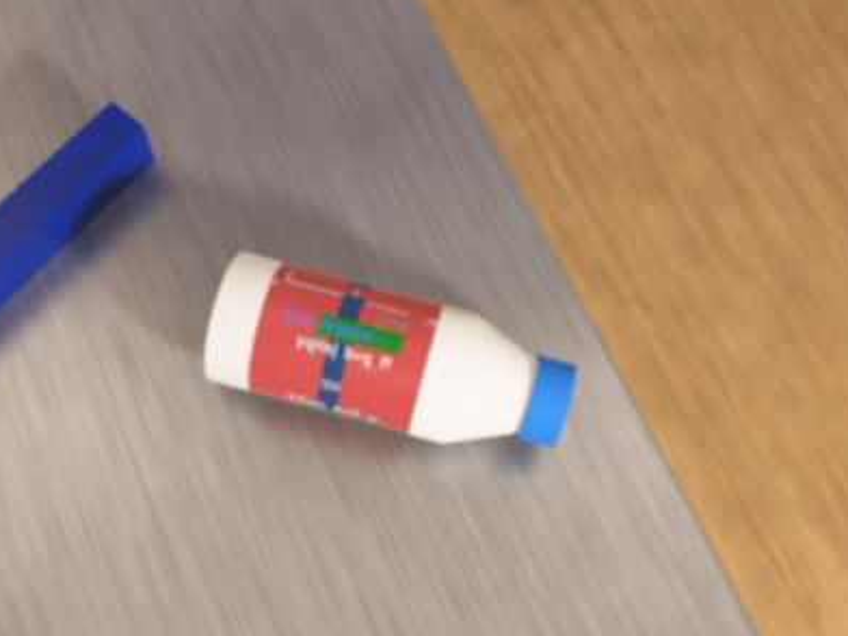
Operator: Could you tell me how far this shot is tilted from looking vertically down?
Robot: 22°.
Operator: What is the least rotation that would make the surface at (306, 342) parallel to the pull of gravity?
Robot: 66°.
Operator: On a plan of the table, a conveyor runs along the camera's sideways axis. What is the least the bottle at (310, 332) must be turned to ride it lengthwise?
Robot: 14°.
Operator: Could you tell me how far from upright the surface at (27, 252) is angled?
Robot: 1°.
